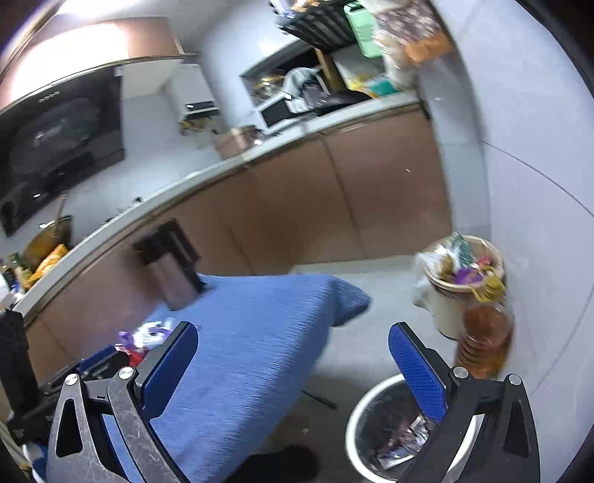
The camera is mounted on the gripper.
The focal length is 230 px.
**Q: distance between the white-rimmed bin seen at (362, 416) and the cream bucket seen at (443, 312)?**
~44.9 cm

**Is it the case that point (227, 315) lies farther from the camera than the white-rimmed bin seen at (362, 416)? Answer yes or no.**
yes

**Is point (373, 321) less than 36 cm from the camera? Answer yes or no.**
no

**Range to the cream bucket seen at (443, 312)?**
~60.7 cm

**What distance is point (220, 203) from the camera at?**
~99.6 cm

